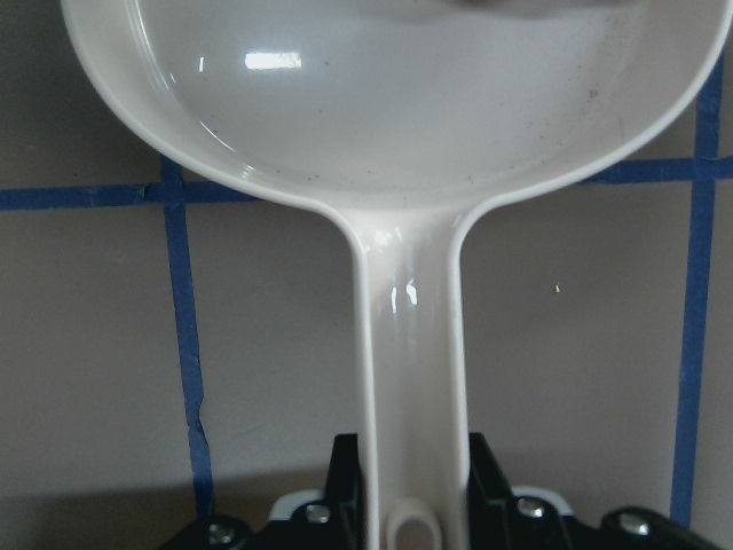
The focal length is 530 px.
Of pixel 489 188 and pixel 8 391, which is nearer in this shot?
pixel 489 188

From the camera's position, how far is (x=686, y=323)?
24.5 cm

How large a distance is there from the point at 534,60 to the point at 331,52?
0.076 meters

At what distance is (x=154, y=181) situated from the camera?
0.810ft

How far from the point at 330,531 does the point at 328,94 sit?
15.5cm

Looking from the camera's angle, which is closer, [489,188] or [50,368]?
[489,188]

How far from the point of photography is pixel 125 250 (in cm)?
25.3

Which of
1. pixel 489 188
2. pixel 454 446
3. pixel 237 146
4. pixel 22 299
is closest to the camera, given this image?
pixel 454 446

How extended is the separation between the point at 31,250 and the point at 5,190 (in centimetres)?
3.0

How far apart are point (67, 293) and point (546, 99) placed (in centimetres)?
23.3

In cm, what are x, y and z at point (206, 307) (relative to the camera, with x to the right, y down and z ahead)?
(-7.8, 1.6, 25.6)

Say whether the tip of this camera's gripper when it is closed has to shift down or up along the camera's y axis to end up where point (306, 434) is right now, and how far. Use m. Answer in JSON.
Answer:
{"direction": "down", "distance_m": 0.021}

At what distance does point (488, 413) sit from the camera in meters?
0.257

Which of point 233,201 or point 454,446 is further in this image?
point 233,201

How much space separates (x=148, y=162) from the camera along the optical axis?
0.807 feet

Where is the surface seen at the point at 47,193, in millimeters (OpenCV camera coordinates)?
(-151, -39, 250)

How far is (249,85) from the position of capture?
20.1 cm

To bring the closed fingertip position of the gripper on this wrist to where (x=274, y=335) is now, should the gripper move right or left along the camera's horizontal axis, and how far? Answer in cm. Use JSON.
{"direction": "left", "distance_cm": 5.7}

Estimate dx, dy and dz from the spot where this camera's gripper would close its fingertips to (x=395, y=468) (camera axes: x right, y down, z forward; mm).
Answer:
(-5, -9, -26)

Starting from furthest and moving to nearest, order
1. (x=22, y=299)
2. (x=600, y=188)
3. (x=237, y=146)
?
(x=22, y=299) → (x=600, y=188) → (x=237, y=146)

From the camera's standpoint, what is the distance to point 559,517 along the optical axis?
4.35 inches

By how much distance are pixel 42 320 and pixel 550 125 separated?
24.8 cm

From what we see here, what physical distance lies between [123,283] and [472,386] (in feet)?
0.573

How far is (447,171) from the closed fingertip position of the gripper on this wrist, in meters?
0.106

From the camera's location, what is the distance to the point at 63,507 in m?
0.278

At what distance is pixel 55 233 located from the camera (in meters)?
0.254

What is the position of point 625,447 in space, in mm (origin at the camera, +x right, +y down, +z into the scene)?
(124, 83, 256)
